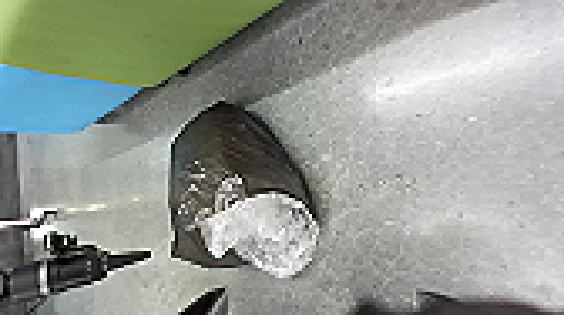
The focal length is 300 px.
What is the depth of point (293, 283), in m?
0.668
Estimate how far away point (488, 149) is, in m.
0.447
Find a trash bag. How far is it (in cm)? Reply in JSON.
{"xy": [243, 206], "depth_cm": 51.3}
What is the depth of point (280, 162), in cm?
59.9
